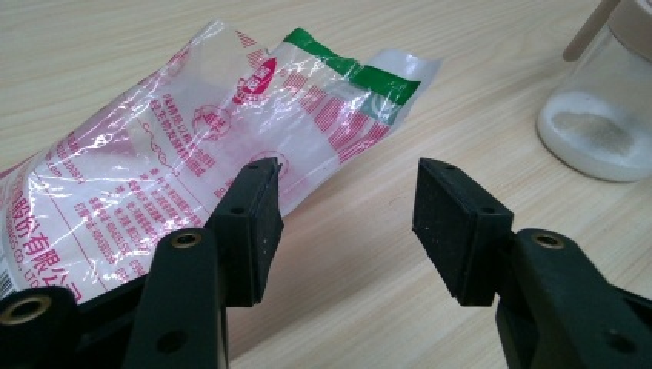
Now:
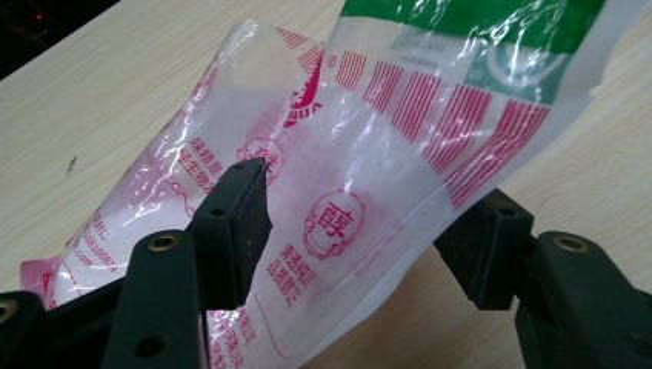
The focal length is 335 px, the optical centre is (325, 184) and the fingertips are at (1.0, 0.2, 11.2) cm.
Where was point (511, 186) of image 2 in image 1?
[375, 189]
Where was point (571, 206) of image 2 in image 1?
[406, 205]
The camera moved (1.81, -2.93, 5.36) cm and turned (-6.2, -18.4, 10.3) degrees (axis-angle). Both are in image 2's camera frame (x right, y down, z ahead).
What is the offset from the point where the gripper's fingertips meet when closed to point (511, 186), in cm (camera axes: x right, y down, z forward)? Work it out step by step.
Same point in image 1: (375, 189)
Lens distortion: small
With the camera's turn undone = (375, 189) rotated by (6.2, 18.4, -10.3) degrees = (492, 131)
Shift in y = 131 − 186 = -55 px
Pixels from centre = 131 − 184 = -53 px
Depth = (focal length × move down − pixels from centre × move ahead) ÷ shift = (335 × (-2.93) − (-53) × 5.36) ÷ (-55) = (-981.55 − (-284.08)) ÷ (-55) = -697.47 ÷ (-55) = 12.7 cm
Right of the camera = (x − centre x) × depth ÷ focal length = (511 − 325) × 12.7 ÷ 335 = 7.1 cm
Down from the camera = (y − centre y) × depth ÷ focal length = (186 − 184) × 12.7 ÷ 335 = 0.1 cm
From the fingertips = (right, down, depth) − fingertips = (7.1, 0.1, 12.7) − (1.0, 0.2, 11.2) = (6.1, -0.1, 1.5) cm
Is that point where the fingertips would close? no
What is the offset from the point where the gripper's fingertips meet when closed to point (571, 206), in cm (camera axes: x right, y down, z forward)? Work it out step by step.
Same point in image 1: (406, 205)
Lens distortion: small
With the camera's turn undone = (406, 205) rotated by (6.2, 18.4, -10.3) degrees = (533, 141)
Shift in y = 141 − 206 = -65 px
Pixels from centre = 141 − 184 = -43 px
Depth = (focal length × move down − pixels from centre × move ahead) ÷ shift = (335 × (-2.93) − (-43) × 5.36) ÷ (-65) = (-981.55 − (-230.48)) ÷ (-65) = -751.07 ÷ (-65) = 11.6 cm
Right of the camera = (x − centre x) × depth ÷ focal length = (571 − 325) × 11.6 ÷ 335 = 8.5 cm
Down from the camera = (y − centre y) × depth ÷ focal length = (206 − 184) × 11.6 ÷ 335 = 0.8 cm
From the fingertips = (right, down, depth) − fingertips = (8.5, 0.8, 11.6) − (1.0, 0.2, 11.2) = (7.5, 0.6, 0.4) cm
Is that point where the fingertips would close? no
